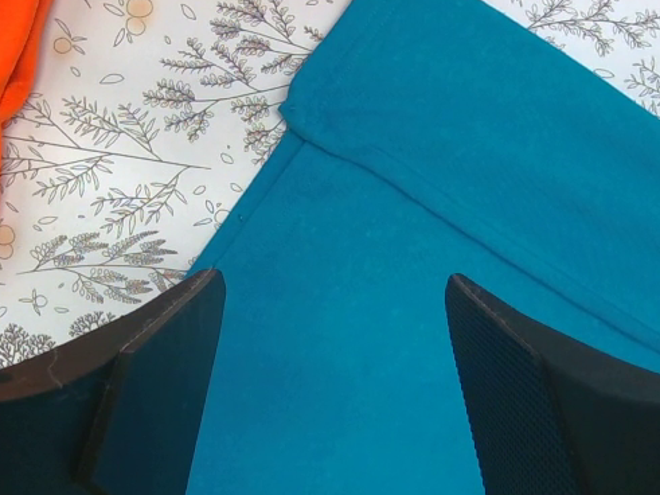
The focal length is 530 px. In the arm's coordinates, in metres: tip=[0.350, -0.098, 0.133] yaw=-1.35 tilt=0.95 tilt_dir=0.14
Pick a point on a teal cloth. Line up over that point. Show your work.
Teal cloth: pixel (450, 145)
Going straight down, the gripper lands at: (307, 272)
Error right in the picture ≈ 0.072 m
Error up in the picture ≈ 0.065 m
Picture right, in the arm's axes = (cos(yaw), sin(yaw)) = (cos(-1.35), sin(-1.35)) = (0.219, -0.976)
Picture up, in the arm's axes = (-sin(yaw), cos(yaw)) = (0.976, 0.219)
Move = error right × picture right + error up × picture up = 0.072 × (0.219, -0.976) + 0.065 × (0.976, 0.219) = (0.079, -0.056) m
New position = tip + move = (0.350, -0.098) + (0.079, -0.056) = (0.429, -0.154) m
Length of the move = √(0.079² + (-0.056)²) = 0.097 m
Lined up before the move (within 0.02 m)? 0.097 ≥ 0.02, so no
